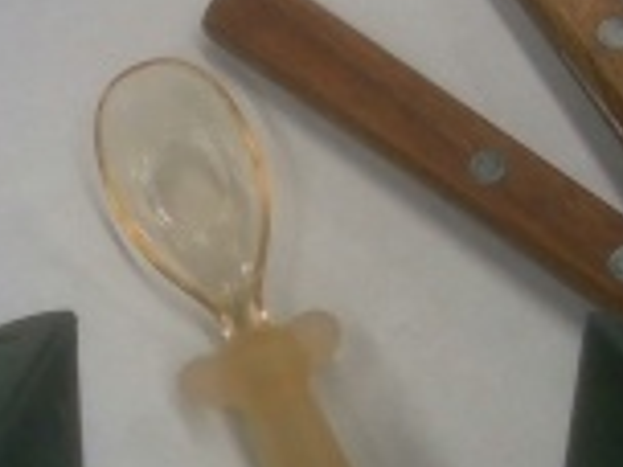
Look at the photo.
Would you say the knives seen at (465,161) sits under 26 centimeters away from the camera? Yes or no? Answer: Yes
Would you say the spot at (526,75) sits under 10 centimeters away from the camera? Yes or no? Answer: No
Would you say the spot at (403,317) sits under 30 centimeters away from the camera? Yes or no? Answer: Yes
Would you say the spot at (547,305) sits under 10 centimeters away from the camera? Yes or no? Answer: No
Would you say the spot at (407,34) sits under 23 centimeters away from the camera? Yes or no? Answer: Yes
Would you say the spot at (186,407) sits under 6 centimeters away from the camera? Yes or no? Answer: No
